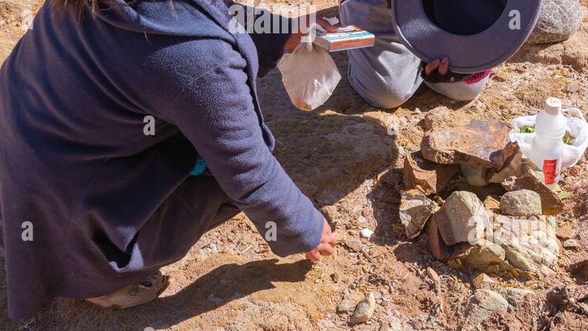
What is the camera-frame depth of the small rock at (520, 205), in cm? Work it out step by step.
Edges: (498, 204), (541, 204)
Actual size across the line of sight ≈ 13.1 cm
Apparent size = 541 - 498 = 43 px
Focal length ≈ 790 px
Distance from the camera = focal length × actual size / apparent size = 790 × 13.1 / 43 = 240.7 cm
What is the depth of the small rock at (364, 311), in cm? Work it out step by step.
Edges: (373, 294), (352, 326)
Actual size across the line of sight ≈ 10.5 cm
Apparent size = √((373 - 352)² + (326 - 294)²) = 38 px
Distance from the camera = focal length × actual size / apparent size = 790 × 10.5 / 38 = 218.3 cm
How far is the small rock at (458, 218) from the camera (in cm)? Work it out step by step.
Edges: (461, 190), (461, 243)
Actual size across the line of sight ≈ 15.7 cm
Apparent size = 243 - 190 = 53 px
Distance from the camera = focal length × actual size / apparent size = 790 × 15.7 / 53 = 234.0 cm
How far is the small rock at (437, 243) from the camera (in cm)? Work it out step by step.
Edges: (428, 223), (445, 260)
Actual size across the line of sight ≈ 12.1 cm
Apparent size = √((445 - 428)² + (260 - 223)²) = 41 px
Distance from the camera = focal length × actual size / apparent size = 790 × 12.1 / 41 = 233.1 cm
